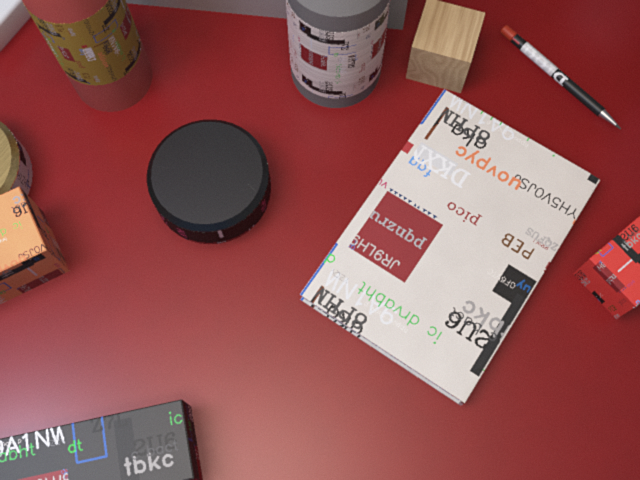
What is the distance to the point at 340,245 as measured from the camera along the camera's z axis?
0.542 metres

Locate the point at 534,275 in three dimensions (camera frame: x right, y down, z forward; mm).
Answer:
(147, 24, 534)

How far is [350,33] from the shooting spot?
50.0cm

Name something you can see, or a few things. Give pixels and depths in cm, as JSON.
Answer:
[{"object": "pen", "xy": [557, 74], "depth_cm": 59.3}, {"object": "can", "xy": [209, 181], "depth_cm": 53.6}]

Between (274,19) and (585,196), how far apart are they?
0.275 metres

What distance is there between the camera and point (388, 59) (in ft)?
1.989

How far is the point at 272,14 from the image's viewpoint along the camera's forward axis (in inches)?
24.23

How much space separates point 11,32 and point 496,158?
0.384 metres

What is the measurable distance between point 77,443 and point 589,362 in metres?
0.339

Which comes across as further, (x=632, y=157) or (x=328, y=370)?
(x=632, y=157)

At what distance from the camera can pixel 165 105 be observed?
1.949 ft

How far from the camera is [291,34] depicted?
0.535 meters

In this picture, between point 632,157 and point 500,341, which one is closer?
point 500,341

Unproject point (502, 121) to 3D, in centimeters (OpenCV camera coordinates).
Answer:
(13.8, -9.0, 58.9)

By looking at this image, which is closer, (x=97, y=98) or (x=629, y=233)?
(x=629, y=233)

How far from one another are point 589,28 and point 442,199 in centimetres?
19.7

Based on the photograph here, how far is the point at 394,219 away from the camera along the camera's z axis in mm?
548

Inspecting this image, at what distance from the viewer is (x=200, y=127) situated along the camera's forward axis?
0.549m
